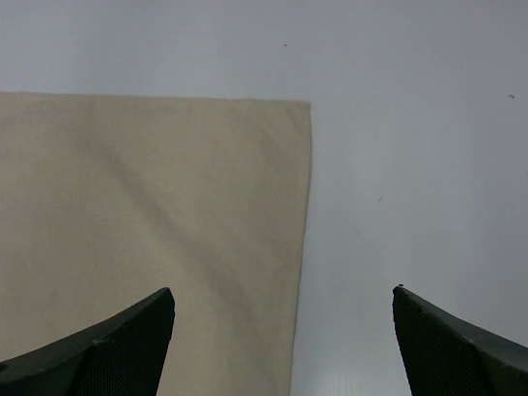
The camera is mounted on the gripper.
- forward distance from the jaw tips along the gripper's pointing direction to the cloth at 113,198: 8 inches.
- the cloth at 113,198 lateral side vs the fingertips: Left.
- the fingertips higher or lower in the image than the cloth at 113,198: Lower.
